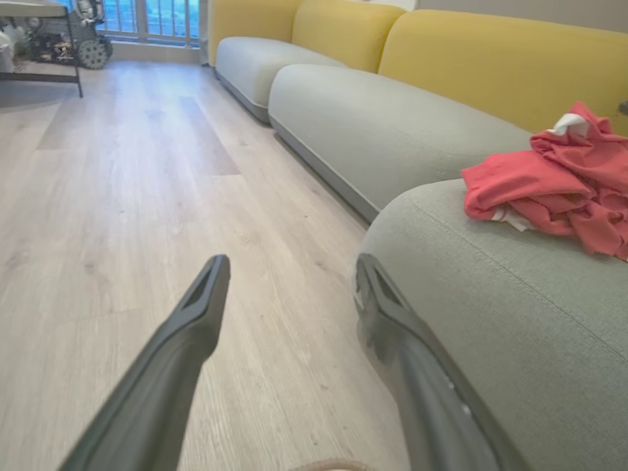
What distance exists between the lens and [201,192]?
1082mm

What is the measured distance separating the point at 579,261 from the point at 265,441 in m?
0.509

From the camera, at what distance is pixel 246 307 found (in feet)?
2.347

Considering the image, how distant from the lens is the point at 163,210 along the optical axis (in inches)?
37.87

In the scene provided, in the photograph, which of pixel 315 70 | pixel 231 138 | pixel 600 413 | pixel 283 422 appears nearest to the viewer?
pixel 600 413

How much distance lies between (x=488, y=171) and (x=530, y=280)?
15.7 centimetres

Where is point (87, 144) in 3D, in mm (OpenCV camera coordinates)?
(-929, -372, 1243)

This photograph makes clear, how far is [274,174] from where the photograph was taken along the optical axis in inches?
50.97

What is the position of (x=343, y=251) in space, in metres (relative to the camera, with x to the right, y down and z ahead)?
(0.085, 0.046, 0.942)

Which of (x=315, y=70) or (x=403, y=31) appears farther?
(x=403, y=31)

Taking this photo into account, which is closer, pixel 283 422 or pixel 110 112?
pixel 283 422

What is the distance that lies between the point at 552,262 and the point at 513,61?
3.434 feet

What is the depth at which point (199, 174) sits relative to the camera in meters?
1.184

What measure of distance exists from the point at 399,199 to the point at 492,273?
8.22 inches

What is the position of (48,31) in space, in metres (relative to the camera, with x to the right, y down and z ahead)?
(-2.056, -1.587, 2.245)

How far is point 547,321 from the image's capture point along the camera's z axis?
353mm

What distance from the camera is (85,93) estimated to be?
71.01 inches

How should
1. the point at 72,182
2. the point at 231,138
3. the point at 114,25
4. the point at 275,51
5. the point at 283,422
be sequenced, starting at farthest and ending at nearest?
the point at 114,25
the point at 275,51
the point at 231,138
the point at 72,182
the point at 283,422

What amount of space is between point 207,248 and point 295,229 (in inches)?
10.93

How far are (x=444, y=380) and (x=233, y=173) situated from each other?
49.29 inches

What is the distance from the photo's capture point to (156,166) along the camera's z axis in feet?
3.906

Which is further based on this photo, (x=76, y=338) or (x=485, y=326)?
(x=76, y=338)

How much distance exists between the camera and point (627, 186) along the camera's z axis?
14.81 inches
